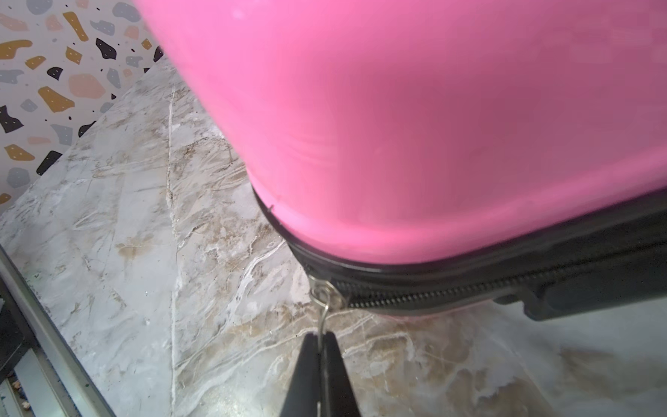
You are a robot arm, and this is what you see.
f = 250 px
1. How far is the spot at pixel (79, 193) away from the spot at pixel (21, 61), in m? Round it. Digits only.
0.31
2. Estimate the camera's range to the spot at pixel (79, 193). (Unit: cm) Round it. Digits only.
39
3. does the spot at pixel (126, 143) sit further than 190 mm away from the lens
Yes
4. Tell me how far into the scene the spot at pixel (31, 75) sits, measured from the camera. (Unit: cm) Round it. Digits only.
46
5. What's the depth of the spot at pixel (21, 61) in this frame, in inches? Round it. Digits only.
18
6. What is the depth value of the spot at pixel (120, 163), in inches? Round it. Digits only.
16
